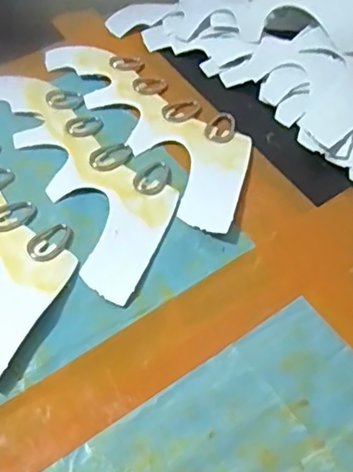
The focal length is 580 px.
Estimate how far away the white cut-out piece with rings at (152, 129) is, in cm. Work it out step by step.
Edges: (61, 46), (227, 233)
Actual size ≈ 19.0 cm
Apparent size = √((227 − 61)² + (233 − 46)²) = 250 px
Depth = focal length × actual size ÷ apparent size = 580 × 19.0 ÷ 250 = 44.1 cm
